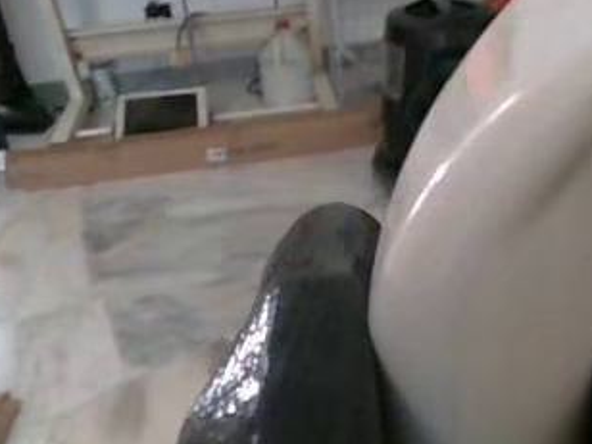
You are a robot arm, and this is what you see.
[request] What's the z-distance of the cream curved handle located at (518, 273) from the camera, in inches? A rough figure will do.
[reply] 2
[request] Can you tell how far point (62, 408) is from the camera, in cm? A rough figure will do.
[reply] 124
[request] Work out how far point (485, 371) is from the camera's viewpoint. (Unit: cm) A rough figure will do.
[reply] 6
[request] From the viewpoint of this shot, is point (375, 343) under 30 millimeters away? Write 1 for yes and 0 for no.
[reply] 0
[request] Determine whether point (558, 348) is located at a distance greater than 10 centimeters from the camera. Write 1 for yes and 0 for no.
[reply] 0
